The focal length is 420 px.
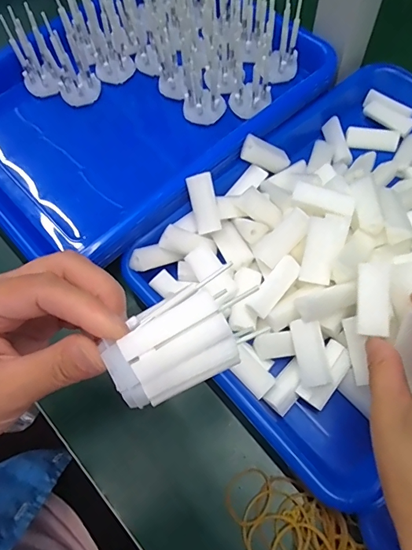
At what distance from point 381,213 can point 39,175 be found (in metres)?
0.286

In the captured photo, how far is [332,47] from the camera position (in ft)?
1.261

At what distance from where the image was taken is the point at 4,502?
1.135 feet

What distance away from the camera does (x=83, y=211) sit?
34.6 cm

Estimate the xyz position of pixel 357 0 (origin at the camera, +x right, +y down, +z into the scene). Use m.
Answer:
(0.129, -0.233, 0.354)

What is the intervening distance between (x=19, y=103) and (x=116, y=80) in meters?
0.103

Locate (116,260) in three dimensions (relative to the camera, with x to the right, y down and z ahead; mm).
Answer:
(-71, -12, 329)

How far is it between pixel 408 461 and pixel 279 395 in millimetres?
103

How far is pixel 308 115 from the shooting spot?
384mm

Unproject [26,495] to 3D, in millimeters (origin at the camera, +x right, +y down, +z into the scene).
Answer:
(-160, 197, 372)

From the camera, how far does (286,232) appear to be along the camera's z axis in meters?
0.299

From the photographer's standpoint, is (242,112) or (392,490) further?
(242,112)

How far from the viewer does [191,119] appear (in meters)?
0.384

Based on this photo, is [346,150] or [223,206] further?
[346,150]

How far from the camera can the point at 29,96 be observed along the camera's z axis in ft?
1.387

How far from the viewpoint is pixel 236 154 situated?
35.2cm

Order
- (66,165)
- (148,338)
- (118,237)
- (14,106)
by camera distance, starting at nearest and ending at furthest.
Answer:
1. (148,338)
2. (118,237)
3. (66,165)
4. (14,106)

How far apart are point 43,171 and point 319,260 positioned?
0.253 metres

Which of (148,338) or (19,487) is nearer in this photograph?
(148,338)

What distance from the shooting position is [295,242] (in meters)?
0.298

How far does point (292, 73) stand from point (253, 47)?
0.046 m

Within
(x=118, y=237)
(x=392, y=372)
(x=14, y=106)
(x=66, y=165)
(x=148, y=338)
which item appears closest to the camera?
(x=148, y=338)

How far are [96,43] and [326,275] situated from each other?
1.029 ft
